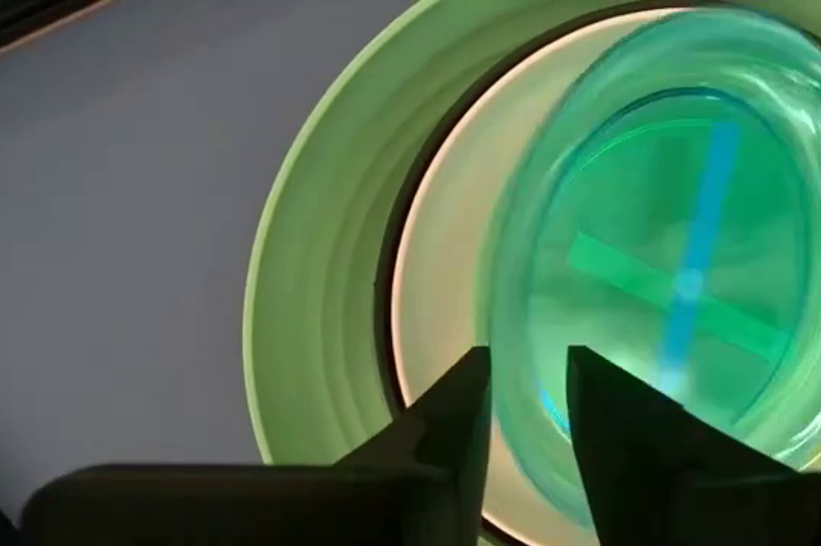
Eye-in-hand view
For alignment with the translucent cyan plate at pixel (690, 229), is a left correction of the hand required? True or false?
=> false
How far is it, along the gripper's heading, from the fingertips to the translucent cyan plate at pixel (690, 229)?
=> Looks like 3.5 in.
